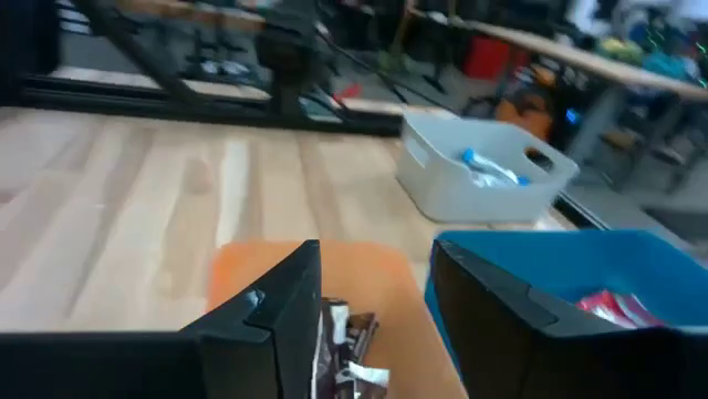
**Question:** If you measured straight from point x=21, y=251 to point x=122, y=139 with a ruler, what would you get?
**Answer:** Just about 212 mm.

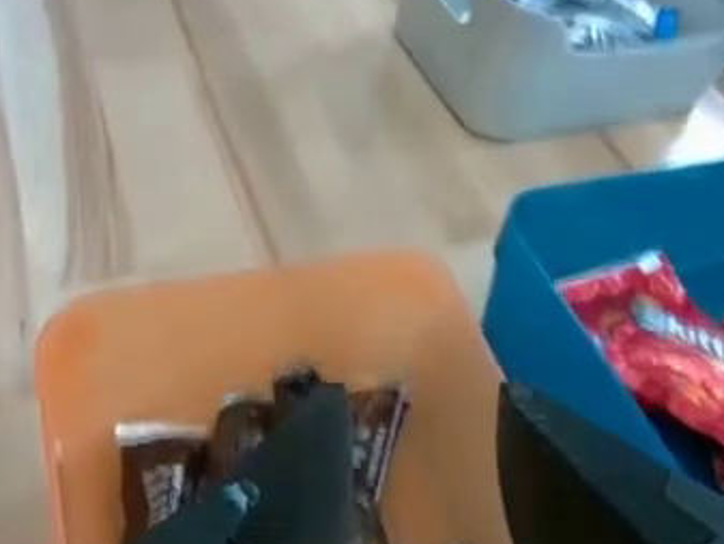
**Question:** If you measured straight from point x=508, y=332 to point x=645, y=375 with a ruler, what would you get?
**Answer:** Just about 56 mm.

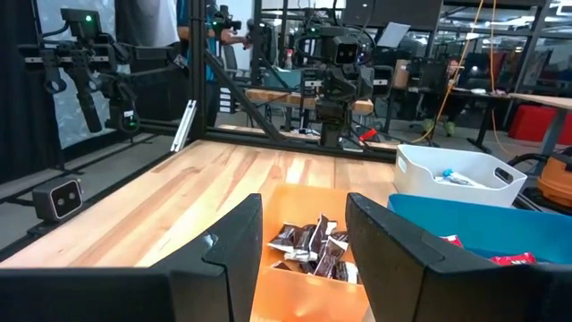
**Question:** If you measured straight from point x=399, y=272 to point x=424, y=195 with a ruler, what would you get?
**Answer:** Just about 493 mm.

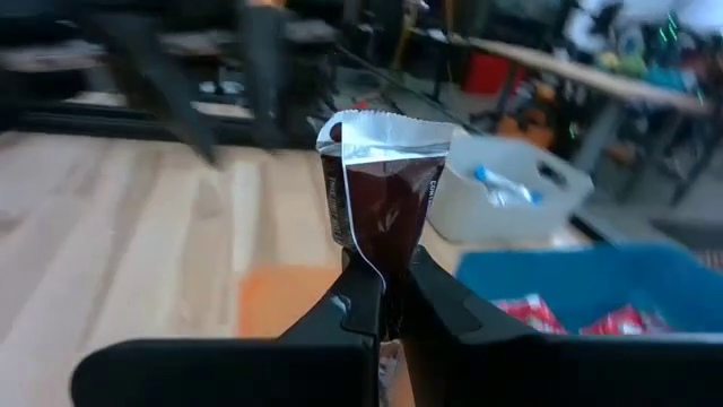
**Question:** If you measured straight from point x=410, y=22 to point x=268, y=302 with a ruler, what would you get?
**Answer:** Just about 3895 mm.

